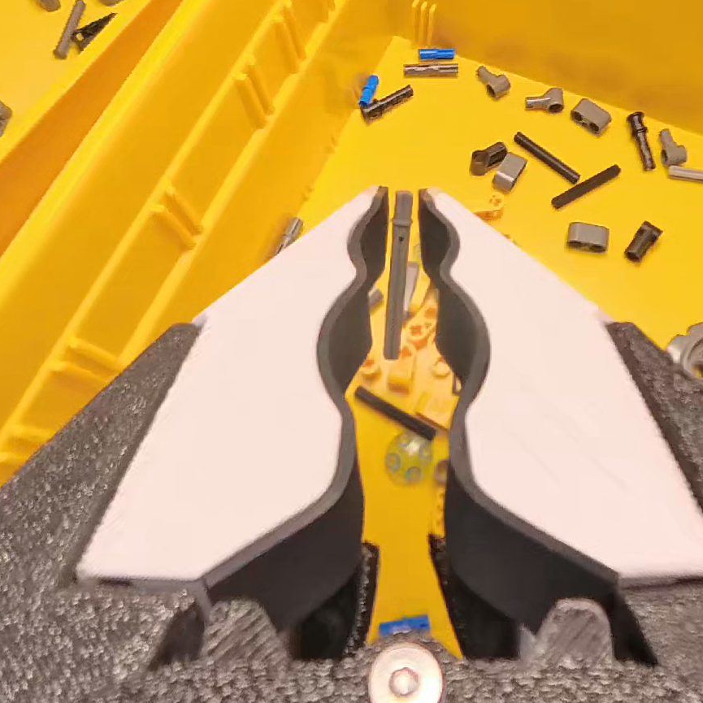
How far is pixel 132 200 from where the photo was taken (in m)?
0.173

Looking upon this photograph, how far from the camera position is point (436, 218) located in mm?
120

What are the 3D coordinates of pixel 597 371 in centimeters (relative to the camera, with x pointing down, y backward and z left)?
(0.2, -8.5, -3.3)

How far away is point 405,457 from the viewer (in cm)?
22.4

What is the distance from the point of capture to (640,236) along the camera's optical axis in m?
0.227

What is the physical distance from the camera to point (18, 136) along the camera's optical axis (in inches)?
6.19

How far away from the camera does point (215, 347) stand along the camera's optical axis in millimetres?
94

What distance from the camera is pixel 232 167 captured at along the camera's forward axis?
20.5 cm

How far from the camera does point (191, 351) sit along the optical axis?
93 millimetres

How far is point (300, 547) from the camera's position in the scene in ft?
0.236

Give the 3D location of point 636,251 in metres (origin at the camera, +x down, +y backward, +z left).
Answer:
(-0.038, -0.225, -0.104)
